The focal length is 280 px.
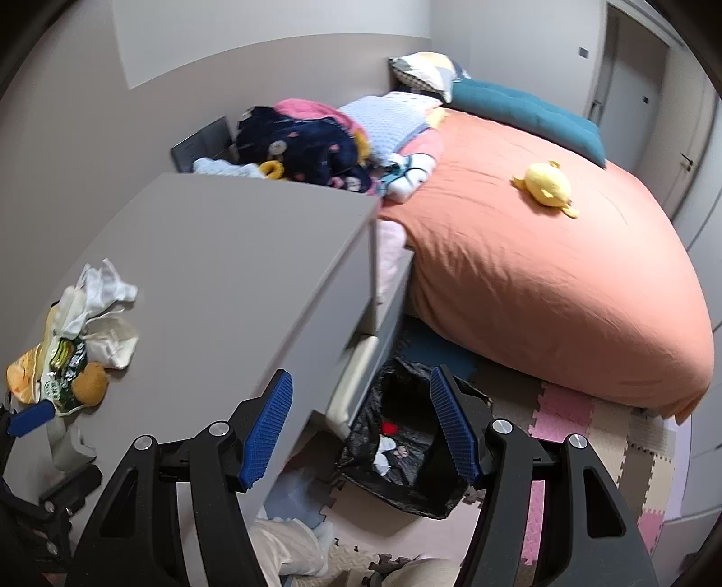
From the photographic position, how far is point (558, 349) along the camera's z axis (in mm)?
698

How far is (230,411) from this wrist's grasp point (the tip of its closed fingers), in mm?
116

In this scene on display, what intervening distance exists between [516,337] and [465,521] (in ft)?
2.025

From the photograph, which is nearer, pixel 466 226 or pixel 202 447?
pixel 202 447

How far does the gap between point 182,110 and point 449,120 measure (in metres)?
1.295

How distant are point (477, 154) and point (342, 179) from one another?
2.442ft

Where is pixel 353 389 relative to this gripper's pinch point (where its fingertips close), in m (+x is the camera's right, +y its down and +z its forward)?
(-0.016, 0.123, 0.374)

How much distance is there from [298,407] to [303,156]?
0.441 m

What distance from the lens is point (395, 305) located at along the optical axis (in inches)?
27.82

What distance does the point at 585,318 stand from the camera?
23.02 inches

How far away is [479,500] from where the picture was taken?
0.673m

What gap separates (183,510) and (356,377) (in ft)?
1.326

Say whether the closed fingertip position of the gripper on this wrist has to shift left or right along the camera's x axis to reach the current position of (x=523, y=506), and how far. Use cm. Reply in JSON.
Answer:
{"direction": "right", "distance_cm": 3.7}

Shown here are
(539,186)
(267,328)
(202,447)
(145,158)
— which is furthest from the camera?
(539,186)

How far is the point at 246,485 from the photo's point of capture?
59 millimetres

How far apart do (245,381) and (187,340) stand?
0.244 feet

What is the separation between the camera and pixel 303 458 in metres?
0.791

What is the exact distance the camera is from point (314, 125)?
488 millimetres

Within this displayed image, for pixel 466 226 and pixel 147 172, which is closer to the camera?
pixel 147 172

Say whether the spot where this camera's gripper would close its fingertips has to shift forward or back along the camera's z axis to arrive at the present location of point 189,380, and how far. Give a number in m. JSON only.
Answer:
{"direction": "forward", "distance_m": 0.059}

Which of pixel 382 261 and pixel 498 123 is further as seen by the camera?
pixel 498 123

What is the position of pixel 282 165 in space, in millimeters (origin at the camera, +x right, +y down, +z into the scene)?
(-156, -275, 489)

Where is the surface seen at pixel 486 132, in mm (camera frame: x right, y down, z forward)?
(647, -888, 1127)

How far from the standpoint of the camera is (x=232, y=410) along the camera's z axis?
0.177m

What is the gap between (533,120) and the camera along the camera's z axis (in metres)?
1.140

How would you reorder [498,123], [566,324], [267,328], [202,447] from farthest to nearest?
[498,123] → [566,324] → [267,328] → [202,447]

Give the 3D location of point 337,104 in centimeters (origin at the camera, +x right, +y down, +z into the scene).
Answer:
(-9.8, -82.0, 92.6)
